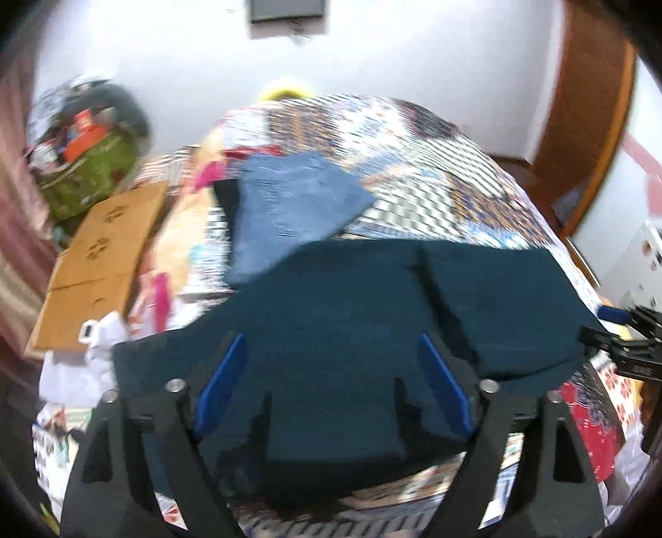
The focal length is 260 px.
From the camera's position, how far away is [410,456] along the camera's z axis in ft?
0.43

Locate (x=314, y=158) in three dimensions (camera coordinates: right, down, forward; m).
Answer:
(-0.038, -0.231, 0.507)

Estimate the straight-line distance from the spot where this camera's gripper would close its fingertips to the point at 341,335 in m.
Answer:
0.08

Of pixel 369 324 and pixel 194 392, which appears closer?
pixel 194 392

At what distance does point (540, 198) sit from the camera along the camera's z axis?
1399mm

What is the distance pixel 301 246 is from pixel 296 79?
1316 mm

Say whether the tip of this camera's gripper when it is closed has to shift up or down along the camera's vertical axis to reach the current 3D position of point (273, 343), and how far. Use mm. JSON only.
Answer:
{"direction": "down", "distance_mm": 31}

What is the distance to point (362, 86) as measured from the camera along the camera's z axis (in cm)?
120.6

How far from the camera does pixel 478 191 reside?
462mm

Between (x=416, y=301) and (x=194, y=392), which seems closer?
(x=194, y=392)

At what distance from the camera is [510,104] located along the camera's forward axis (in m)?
1.30

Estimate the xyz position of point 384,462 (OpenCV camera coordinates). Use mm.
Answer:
(35, 130, 130)

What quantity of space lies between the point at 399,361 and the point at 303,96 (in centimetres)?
147.5

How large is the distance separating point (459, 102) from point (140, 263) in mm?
1930

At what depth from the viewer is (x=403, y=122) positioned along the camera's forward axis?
0.60m

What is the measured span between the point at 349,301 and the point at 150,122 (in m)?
1.64

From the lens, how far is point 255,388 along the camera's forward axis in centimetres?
18.2

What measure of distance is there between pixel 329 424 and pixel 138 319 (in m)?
0.41

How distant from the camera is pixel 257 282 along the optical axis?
270 mm

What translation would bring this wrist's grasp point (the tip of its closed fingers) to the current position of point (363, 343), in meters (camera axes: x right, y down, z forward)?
(0.026, 0.026, 0.066)

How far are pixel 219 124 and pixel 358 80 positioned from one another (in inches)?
38.68

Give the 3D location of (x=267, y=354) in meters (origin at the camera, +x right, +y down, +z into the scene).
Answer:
(-0.055, 0.074, 0.201)

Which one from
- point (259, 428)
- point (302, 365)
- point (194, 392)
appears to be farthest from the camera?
point (302, 365)

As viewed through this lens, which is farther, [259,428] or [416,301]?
[416,301]

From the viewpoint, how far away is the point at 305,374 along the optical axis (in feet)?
0.61

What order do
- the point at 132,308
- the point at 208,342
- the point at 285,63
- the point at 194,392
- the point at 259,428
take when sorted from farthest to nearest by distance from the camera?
the point at 285,63 → the point at 132,308 → the point at 208,342 → the point at 259,428 → the point at 194,392

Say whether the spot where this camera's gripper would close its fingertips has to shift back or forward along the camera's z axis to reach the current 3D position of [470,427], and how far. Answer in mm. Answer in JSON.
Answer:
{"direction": "back", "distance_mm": 78}
